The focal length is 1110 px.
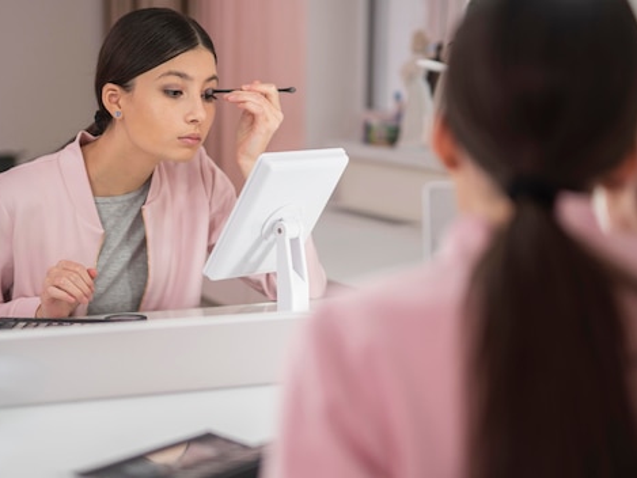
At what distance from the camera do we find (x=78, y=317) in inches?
63.2

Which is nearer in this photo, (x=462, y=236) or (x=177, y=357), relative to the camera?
(x=462, y=236)

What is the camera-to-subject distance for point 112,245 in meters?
1.68

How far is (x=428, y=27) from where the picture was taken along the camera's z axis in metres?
2.84

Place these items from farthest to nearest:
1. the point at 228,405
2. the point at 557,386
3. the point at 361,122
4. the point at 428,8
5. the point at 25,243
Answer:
1. the point at 428,8
2. the point at 361,122
3. the point at 25,243
4. the point at 228,405
5. the point at 557,386

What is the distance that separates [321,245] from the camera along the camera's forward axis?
1.89 metres

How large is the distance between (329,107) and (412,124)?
2.02 ft

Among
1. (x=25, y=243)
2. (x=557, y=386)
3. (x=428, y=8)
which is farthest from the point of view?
(x=428, y=8)

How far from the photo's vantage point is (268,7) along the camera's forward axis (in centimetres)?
178

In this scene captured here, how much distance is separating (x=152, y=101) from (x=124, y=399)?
0.46 meters

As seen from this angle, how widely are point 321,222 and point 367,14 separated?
0.49 meters

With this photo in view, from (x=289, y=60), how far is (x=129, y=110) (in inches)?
11.9

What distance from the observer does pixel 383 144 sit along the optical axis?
223 cm

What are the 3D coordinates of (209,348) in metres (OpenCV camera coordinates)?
(-0.14, 0.14, 1.45)

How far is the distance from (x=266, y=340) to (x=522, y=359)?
2.87ft

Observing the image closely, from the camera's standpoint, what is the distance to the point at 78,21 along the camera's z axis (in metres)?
1.62

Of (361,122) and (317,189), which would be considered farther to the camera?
(361,122)

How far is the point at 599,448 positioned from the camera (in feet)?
2.11

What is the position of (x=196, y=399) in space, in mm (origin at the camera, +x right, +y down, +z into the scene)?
(-155, 204, 1412)

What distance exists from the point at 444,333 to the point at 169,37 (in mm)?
1043

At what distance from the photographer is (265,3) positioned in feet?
5.79

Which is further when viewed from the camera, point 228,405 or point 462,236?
point 228,405

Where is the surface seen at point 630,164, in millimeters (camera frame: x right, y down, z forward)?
(199, -47, 705)
